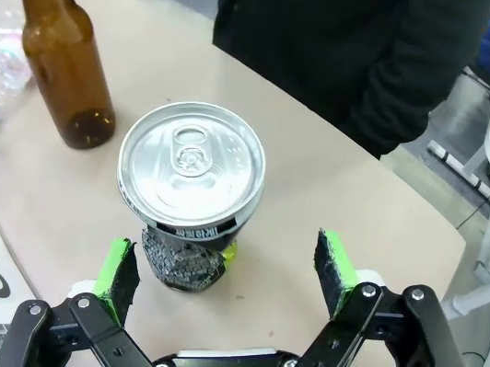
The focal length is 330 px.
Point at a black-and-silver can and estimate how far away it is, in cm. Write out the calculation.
Location: (192, 164)
Edge pixels: (119, 159), (247, 221)
Size in pixels = √((247 − 119)² + (221 − 159)²) = 142 px
Actual size ≈ 5.4 cm
Distance = focal length × actual size ÷ size in pixels = 330 × 5.4 ÷ 142 = 12.5 cm
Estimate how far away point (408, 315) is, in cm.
8.5
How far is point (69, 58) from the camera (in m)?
0.206
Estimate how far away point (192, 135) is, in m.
0.128
